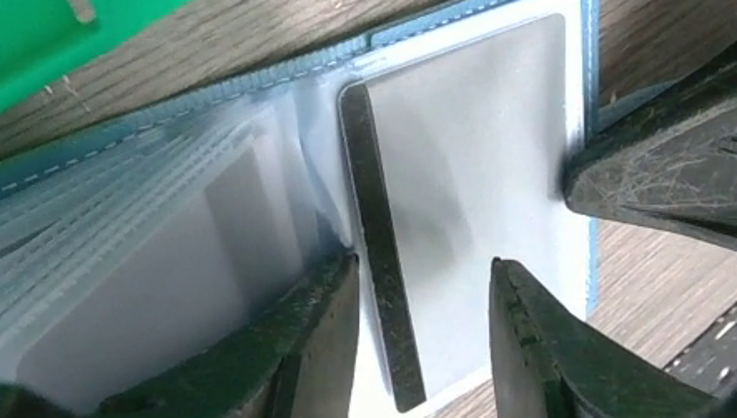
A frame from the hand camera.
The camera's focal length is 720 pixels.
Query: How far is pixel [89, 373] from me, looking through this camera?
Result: It's roughly 0.114 m from the lens.
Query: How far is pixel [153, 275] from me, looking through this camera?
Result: It's roughly 0.117 m from the lens.
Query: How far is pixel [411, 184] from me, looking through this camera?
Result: It's roughly 0.146 m from the lens.
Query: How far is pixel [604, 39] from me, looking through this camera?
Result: It's roughly 0.165 m from the lens.
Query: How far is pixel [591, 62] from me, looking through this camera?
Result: It's roughly 0.160 m from the lens.
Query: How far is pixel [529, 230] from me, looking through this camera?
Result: It's roughly 0.173 m from the lens.
